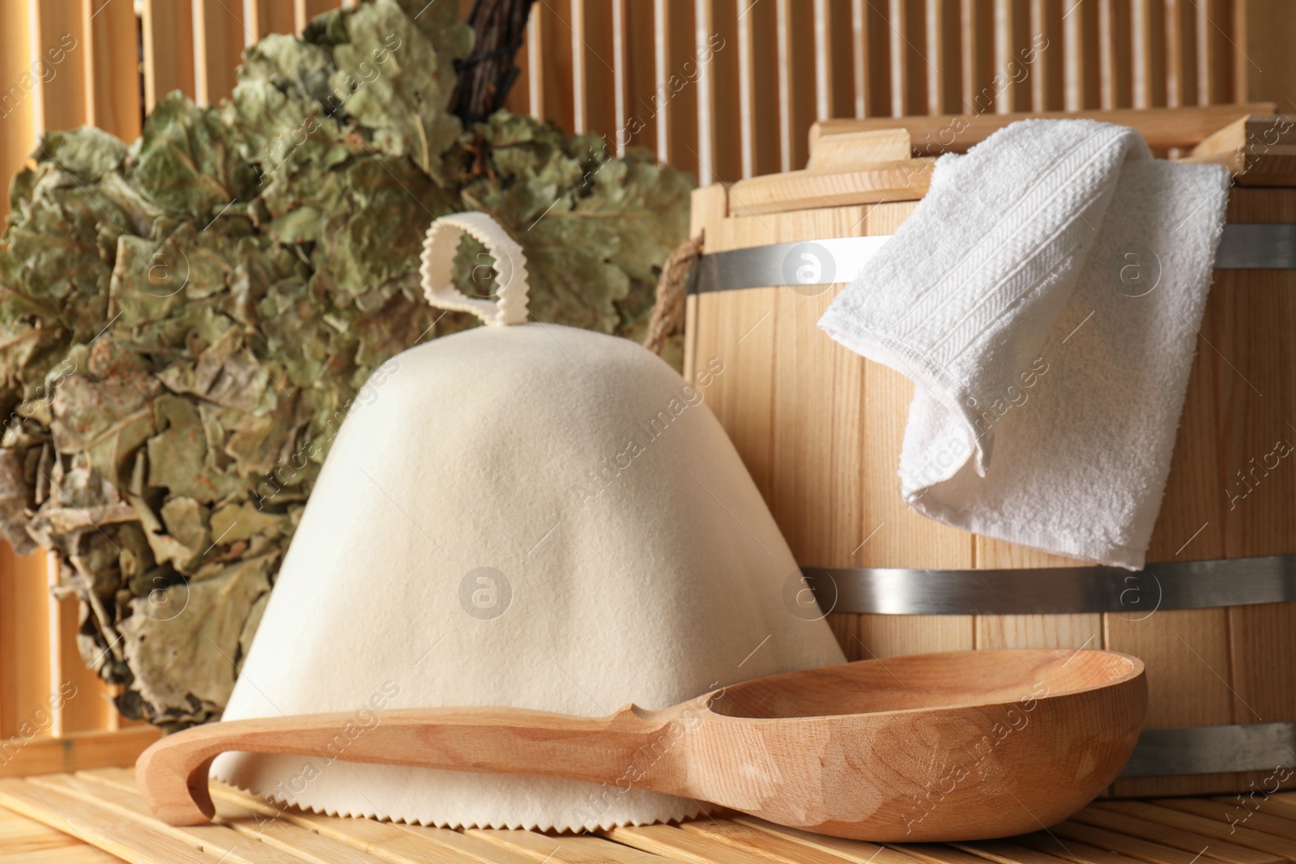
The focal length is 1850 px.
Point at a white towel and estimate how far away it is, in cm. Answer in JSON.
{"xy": [1045, 334], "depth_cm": 73.6}
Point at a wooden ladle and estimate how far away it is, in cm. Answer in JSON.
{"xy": [766, 742], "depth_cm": 68.9}
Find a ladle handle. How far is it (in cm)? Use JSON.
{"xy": [407, 747], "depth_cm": 72.1}
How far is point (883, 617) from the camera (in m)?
0.81
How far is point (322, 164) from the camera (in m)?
0.94
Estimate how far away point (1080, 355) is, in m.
0.76
